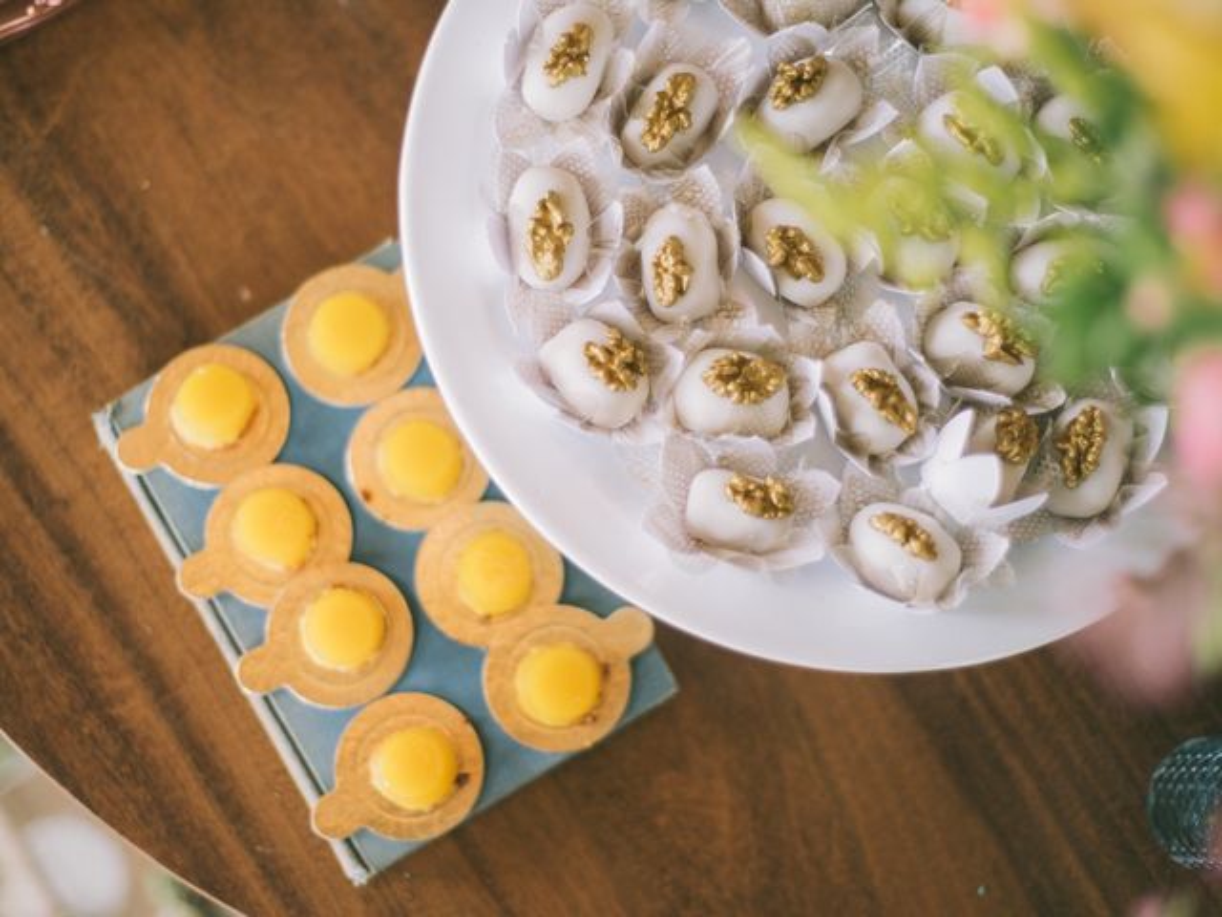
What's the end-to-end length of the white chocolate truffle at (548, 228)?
About 4.4 centimetres.
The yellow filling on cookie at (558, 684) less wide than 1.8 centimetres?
No.
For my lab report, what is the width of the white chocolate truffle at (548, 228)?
Best guess: 2.8 centimetres.
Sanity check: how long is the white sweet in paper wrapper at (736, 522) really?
I'd say 6.5 centimetres.
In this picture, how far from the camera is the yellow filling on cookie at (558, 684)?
Depth: 84.6 centimetres.
